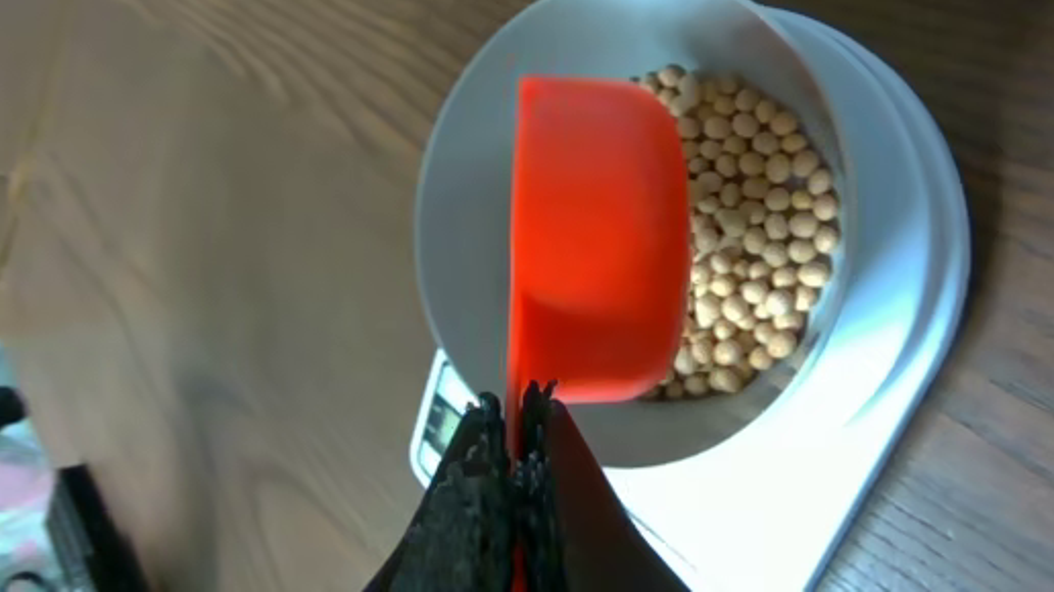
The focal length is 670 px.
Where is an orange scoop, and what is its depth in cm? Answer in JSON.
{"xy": [599, 176], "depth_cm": 10.3}
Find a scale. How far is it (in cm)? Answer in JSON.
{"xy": [744, 537], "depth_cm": 19.0}
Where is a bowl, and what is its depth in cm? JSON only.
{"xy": [632, 21], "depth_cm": 17.0}
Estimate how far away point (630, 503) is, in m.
0.215
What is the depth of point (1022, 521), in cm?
16.8
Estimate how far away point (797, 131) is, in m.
0.168
